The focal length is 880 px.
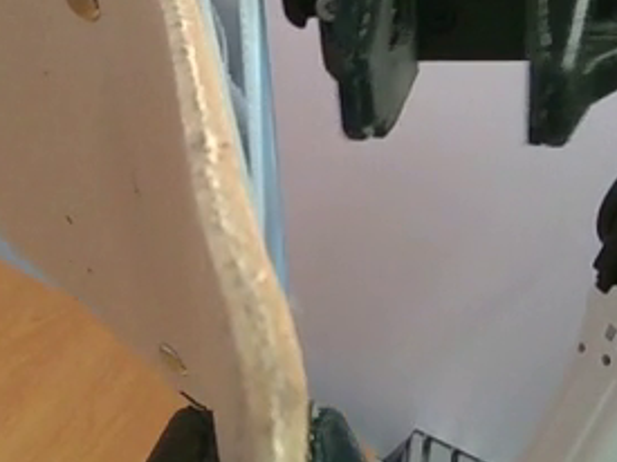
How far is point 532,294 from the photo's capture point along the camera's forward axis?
0.839 meters

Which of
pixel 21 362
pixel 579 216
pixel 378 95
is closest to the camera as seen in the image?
pixel 378 95

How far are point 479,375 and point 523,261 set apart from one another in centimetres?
12.7

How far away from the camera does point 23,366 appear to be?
0.747 meters

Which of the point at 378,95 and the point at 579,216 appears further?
the point at 579,216

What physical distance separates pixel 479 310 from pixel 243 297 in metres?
0.789

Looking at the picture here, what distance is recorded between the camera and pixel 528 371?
868 mm

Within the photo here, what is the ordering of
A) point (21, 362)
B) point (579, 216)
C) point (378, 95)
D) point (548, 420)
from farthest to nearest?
point (579, 216), point (21, 362), point (548, 420), point (378, 95)

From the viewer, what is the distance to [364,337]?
0.880 meters

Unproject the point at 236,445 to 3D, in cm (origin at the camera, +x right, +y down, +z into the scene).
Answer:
(-0.7, 1.9, 8.2)

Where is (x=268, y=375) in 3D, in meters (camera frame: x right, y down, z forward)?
(-0.004, 0.013, 0.080)

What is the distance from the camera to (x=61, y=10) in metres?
0.112

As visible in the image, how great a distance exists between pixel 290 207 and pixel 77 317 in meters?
0.229

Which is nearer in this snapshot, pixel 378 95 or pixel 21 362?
pixel 378 95

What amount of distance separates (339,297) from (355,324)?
0.103ft

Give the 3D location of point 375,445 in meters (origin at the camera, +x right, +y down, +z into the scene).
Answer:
(0.067, 0.215, 0.920)

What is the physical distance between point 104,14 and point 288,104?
712 millimetres

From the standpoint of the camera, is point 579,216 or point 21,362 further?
point 579,216

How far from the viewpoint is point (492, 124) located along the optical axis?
0.785 m

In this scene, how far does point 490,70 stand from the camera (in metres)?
0.769

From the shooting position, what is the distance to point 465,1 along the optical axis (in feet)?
0.637

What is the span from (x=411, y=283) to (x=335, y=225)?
91mm

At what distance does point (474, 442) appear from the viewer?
90.5 centimetres
